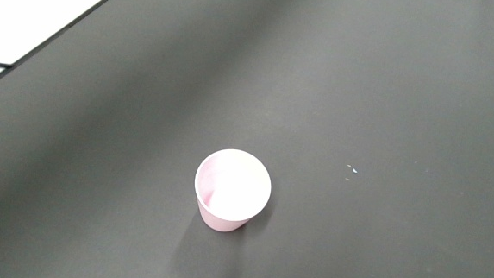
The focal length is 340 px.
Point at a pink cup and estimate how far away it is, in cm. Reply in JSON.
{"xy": [238, 200], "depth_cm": 40.4}
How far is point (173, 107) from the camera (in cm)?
44.1
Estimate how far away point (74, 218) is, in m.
0.355
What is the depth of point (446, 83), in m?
0.614
